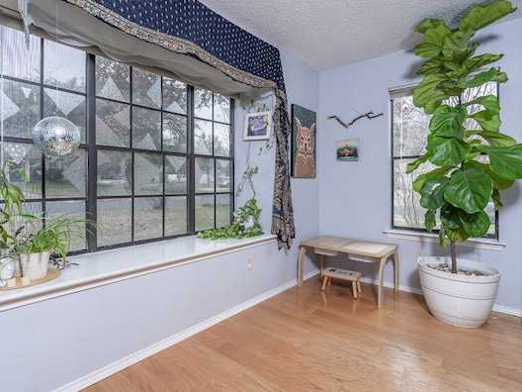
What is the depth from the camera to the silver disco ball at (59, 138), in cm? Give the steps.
Opposite edges: (32, 136), (80, 136)
Actual span across the view ≈ 25.9 cm
Apparent span = 80 − 32 = 48 px
Focal length ≈ 290 px
Depth = focal length × actual span / apparent span = 290 × 25.9 / 48 = 156.5 cm
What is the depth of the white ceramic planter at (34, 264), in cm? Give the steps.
Opposite edges: (19, 257), (49, 257)
Actual span across the view ≈ 16.2 cm
Apparent span = 49 − 19 = 30 px
Depth = focal length × actual span / apparent span = 290 × 16.2 / 30 = 156.6 cm
